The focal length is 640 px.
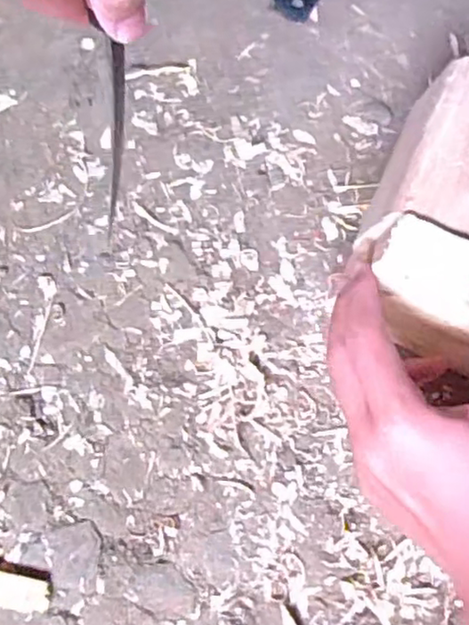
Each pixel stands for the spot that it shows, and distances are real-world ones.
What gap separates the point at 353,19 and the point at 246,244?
0.195m

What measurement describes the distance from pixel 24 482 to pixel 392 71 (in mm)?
386

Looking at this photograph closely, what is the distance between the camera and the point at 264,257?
0.438 meters

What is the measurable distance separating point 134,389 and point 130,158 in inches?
6.38

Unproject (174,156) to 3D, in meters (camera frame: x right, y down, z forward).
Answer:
(-0.042, -0.109, 0.452)

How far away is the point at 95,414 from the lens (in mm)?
401

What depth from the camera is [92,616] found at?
37.2 cm

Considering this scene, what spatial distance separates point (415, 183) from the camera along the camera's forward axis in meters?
0.336

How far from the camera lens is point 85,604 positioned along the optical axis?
1.223 feet

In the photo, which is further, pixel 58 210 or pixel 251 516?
pixel 58 210

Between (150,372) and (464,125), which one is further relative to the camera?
(150,372)

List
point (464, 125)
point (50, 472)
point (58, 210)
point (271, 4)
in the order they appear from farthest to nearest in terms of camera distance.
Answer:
1. point (271, 4)
2. point (58, 210)
3. point (50, 472)
4. point (464, 125)

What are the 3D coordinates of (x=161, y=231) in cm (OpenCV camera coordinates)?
(-5.0, -5.5, 43.8)

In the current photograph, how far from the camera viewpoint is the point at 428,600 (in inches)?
15.61

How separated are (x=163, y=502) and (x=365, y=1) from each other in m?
0.389

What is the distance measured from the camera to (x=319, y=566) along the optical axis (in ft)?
1.286

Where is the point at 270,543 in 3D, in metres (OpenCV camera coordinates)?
(0.022, 0.143, 0.392)

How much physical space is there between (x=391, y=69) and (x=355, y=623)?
1.254 ft

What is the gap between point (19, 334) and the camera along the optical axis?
41.2 cm

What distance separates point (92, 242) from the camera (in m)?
0.433

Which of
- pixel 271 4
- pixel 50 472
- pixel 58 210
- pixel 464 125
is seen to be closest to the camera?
pixel 464 125

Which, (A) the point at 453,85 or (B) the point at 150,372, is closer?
(A) the point at 453,85

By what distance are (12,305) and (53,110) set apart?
147mm
